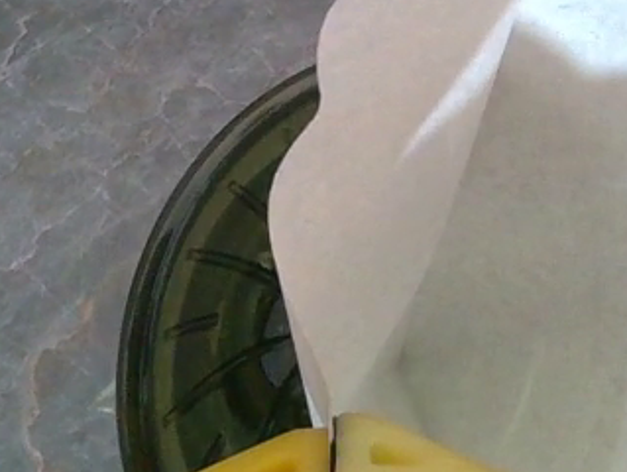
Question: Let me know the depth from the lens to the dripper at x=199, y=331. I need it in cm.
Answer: about 12 cm

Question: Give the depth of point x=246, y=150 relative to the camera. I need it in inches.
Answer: about 5 in

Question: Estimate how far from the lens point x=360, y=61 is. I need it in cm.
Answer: about 10 cm

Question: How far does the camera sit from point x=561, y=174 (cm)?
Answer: about 12 cm

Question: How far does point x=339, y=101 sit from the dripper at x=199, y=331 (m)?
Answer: about 0.04 m

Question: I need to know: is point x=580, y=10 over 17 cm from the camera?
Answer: no

